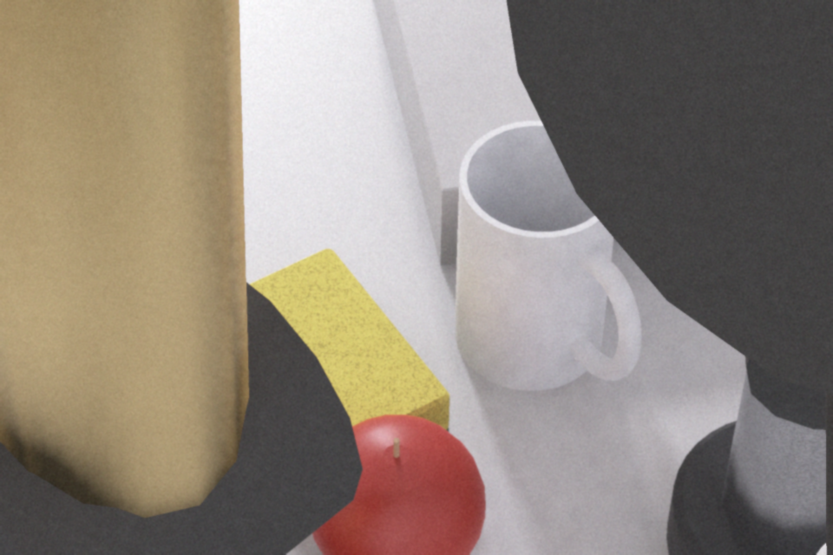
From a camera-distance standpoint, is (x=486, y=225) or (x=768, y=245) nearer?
(x=768, y=245)

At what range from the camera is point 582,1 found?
13.85 inches

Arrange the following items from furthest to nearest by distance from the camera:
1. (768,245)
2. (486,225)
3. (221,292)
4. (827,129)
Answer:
(486,225)
(221,292)
(768,245)
(827,129)

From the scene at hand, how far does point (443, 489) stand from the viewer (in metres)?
0.88

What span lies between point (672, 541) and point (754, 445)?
8.3 cm

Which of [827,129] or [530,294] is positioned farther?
[530,294]

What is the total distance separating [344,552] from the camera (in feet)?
2.89

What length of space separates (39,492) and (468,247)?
308 millimetres

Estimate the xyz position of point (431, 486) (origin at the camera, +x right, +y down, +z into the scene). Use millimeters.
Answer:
(6, 84, 876)

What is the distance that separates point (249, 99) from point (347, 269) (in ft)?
0.50

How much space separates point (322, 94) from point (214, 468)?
446 millimetres

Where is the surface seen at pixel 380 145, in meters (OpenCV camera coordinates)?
(-0.018, -0.066, 1.091)

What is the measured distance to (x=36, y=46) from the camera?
0.52 meters

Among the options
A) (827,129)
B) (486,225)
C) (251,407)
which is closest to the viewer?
(827,129)

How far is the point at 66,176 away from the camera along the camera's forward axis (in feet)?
1.84

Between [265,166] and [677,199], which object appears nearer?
[677,199]

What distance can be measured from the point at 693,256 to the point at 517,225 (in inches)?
24.95

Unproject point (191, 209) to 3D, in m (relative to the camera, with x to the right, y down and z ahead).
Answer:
(-0.061, -0.018, 0.590)

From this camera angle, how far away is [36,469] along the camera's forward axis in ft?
2.23

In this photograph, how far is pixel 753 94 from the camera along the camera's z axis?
1.093 feet

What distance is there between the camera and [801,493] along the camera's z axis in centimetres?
85.6

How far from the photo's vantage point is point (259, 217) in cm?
105.8

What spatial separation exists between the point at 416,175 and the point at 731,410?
0.668 ft
